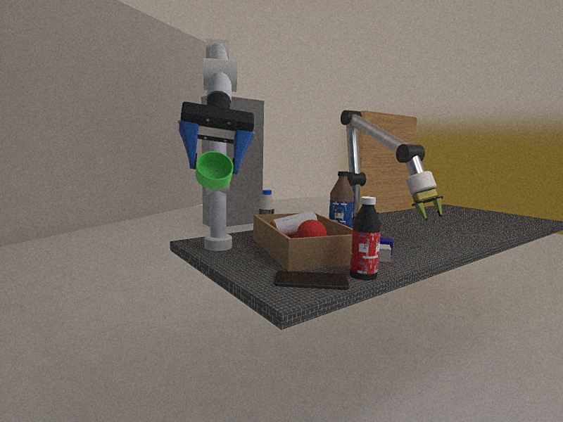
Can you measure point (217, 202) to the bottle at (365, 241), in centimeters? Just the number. 40
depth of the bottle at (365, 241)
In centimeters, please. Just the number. 73
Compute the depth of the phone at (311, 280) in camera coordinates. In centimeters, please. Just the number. 71
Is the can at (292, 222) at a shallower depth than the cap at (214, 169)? No
